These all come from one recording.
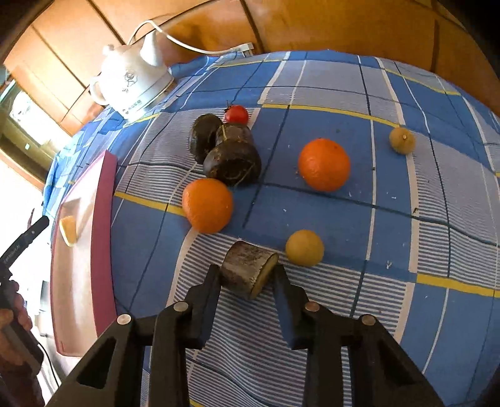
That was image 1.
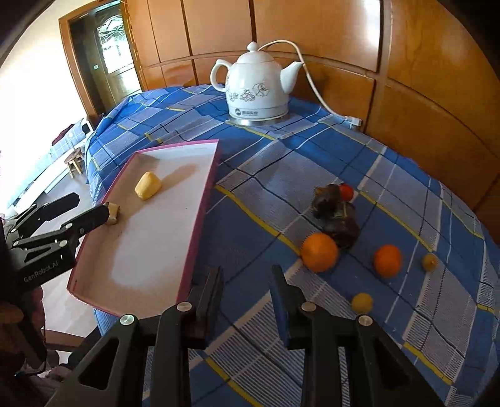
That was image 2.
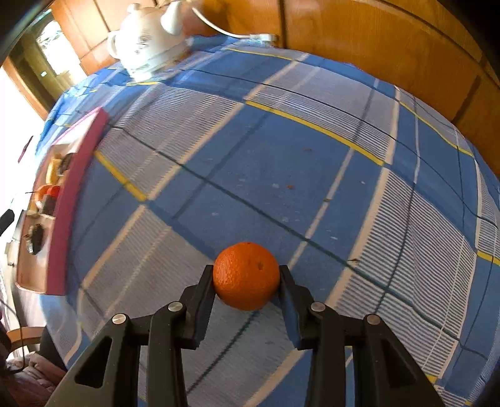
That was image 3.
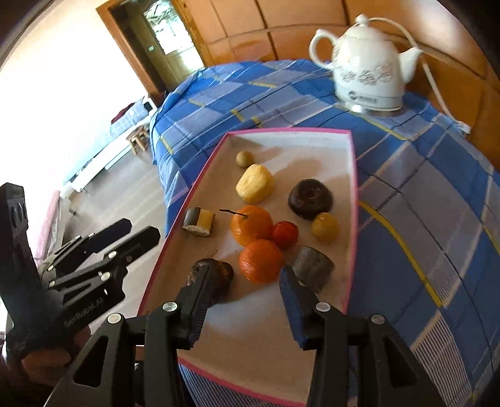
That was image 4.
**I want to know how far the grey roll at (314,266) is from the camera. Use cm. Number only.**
13.6

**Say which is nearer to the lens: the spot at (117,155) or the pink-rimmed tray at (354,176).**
pink-rimmed tray at (354,176)

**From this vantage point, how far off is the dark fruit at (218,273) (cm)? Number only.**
16.7

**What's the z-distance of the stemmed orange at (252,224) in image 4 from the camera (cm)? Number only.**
17.3

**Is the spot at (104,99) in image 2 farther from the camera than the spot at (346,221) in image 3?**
Yes

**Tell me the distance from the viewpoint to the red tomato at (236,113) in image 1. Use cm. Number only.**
18.3

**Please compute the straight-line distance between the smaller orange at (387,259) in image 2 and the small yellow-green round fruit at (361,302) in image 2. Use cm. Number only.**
5.9

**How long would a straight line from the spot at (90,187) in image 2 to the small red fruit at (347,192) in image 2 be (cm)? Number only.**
55.7

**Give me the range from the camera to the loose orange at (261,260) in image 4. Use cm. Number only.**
15.1

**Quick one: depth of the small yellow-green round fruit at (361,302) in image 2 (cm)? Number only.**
15.9

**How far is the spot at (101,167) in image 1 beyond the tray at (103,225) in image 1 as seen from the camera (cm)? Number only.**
3.1

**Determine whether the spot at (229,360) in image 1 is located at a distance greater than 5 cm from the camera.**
Yes

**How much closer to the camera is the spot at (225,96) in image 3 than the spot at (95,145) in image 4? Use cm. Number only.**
149.9

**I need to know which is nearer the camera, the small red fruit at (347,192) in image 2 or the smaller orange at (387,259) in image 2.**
smaller orange

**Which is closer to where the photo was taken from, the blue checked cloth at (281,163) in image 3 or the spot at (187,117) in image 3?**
blue checked cloth at (281,163) in image 3

